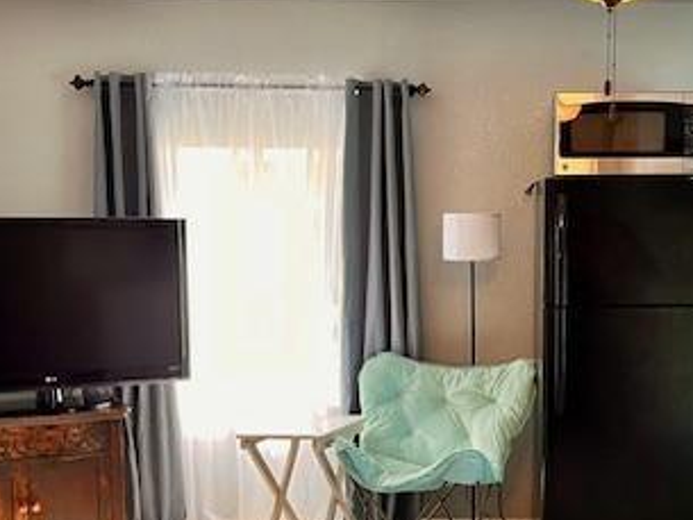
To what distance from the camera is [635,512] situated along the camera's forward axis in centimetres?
396

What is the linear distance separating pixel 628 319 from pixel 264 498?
2.00 meters

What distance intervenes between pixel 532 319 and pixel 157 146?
1.89 metres

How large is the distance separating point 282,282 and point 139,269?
655mm

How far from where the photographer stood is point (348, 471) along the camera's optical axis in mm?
4100

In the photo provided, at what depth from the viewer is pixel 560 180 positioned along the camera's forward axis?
398 centimetres

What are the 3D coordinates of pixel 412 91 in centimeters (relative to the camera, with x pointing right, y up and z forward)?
(31, 76, 474)

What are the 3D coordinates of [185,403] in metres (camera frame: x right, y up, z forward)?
(-0.75, -0.68, 4.89)

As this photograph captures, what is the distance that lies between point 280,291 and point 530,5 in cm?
175

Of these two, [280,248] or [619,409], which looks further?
[280,248]

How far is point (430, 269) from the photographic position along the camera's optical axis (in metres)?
4.82

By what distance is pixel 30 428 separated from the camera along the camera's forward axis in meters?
4.34

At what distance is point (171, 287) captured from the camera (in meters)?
4.61

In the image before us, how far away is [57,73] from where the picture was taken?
495 centimetres

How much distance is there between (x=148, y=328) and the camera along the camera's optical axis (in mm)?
4595

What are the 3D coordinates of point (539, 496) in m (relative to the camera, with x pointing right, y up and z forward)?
(0.88, -1.08, 4.52)

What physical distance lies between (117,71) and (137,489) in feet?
6.28

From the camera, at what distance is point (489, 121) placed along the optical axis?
188 inches

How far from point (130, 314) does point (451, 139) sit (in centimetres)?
164

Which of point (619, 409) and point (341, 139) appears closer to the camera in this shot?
point (619, 409)
